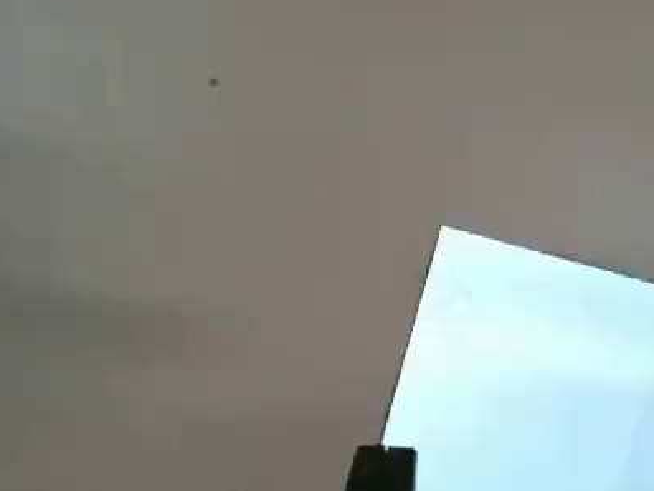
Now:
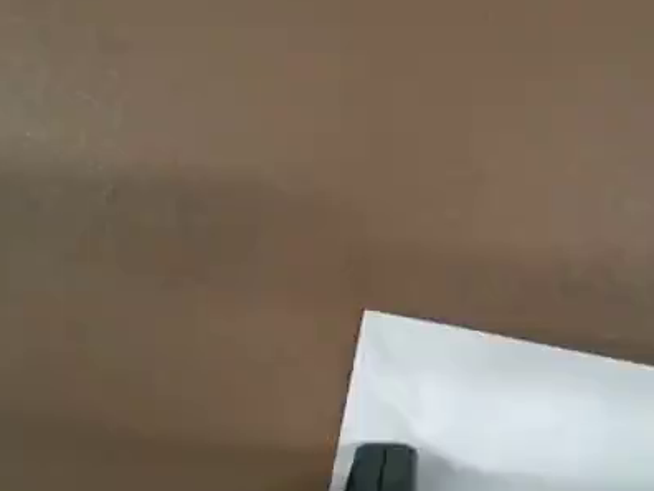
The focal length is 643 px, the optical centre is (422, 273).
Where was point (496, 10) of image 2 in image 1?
[513, 88]
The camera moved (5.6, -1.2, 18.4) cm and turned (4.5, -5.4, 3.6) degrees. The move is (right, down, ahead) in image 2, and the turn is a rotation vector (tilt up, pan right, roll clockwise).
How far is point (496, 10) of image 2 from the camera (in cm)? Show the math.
Match in image 1: (513, 88)
Lens distortion: small
With the camera's turn undone = (513, 88) rotated by (-4.5, 5.4, -3.6) degrees = (563, 132)
Shift in y = 132 − 10 = 122 px
Pixels from centre = 132 − 273 = -141 px
Depth = (focal length × move down − pixels from centre × move ahead) / shift = (643 × (-1.2) − (-141) × 18.4) / 122 = (-771.6 − (-2594.4)) / 122 = 1822.8 / 122 = 14.9 cm
